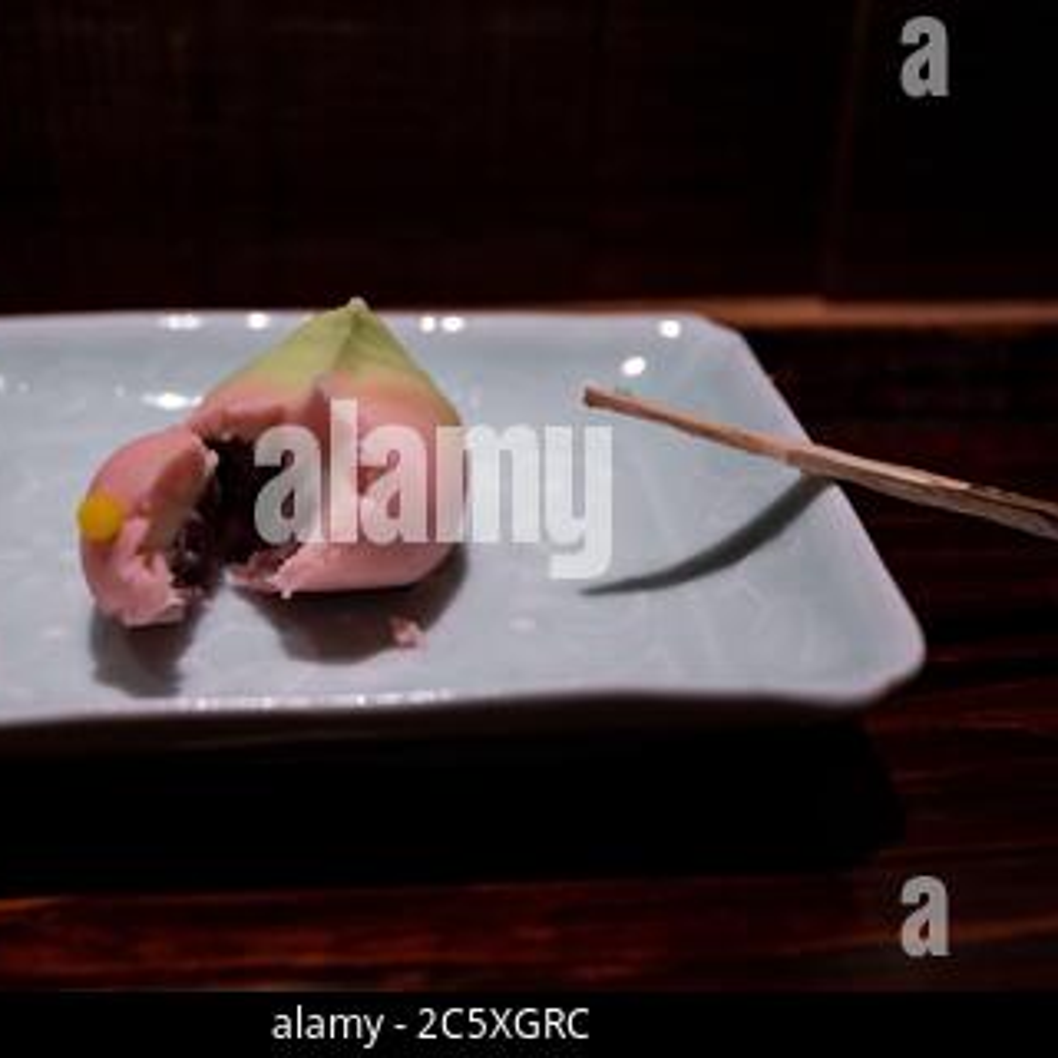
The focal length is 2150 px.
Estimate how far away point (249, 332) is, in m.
0.353
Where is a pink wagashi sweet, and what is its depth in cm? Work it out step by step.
Location: (223, 484)
Endpoints: (87, 576), (438, 388)
Size in the image = √((438 − 87)² + (576 − 388)²) = 398 px
True size ≈ 5.5 cm
Distance = focal length × true size ÷ size in the image = 2150 × 5.5 ÷ 398 = 29.7 cm
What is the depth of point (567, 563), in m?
0.314
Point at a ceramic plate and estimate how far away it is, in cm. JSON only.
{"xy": [507, 639], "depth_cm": 29.9}
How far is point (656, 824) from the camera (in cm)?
26.7
